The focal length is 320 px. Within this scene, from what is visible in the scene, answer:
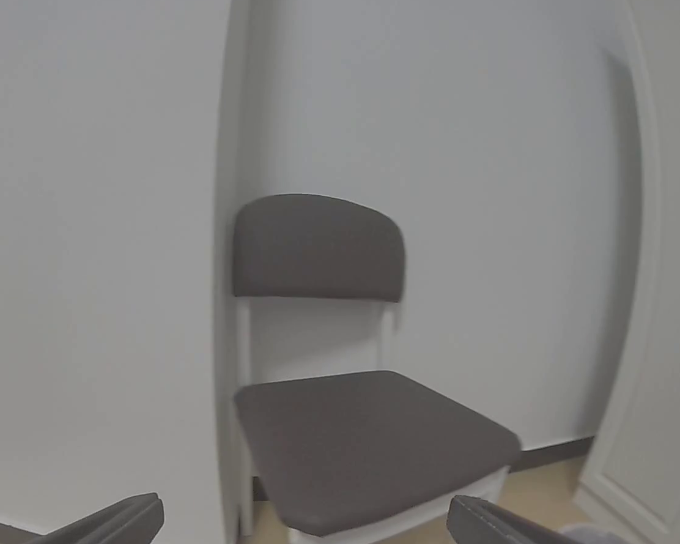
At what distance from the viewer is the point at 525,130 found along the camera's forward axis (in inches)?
33.42

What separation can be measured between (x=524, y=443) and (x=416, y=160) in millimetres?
987

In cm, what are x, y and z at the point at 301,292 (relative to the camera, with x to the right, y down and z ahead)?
(-7.5, 3.9, 61.1)

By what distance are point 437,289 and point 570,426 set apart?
84.5 cm

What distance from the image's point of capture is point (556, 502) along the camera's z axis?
2.475ft

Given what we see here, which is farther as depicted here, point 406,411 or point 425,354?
point 425,354

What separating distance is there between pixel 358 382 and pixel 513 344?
0.557m

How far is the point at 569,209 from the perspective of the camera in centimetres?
89.9

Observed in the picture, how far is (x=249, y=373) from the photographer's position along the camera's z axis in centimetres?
56.8

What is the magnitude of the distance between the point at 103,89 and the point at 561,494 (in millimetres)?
1557

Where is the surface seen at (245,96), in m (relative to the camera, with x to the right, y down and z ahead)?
(-0.205, -0.412, 0.689)

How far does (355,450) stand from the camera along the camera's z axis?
1.178ft

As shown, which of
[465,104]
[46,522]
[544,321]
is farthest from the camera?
[544,321]

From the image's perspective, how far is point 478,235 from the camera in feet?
2.716

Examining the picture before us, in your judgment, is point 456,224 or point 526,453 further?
point 526,453

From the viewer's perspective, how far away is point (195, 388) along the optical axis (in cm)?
42.0

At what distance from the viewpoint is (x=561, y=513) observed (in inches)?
27.50

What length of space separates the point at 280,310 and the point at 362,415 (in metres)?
0.332

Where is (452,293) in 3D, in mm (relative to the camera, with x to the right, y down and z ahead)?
(297, 49, 822)

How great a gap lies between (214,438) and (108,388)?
0.189 metres

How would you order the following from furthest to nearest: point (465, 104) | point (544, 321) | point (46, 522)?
point (544, 321) → point (465, 104) → point (46, 522)

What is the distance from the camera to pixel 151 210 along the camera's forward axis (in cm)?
40.0

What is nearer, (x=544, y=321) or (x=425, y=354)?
(x=425, y=354)
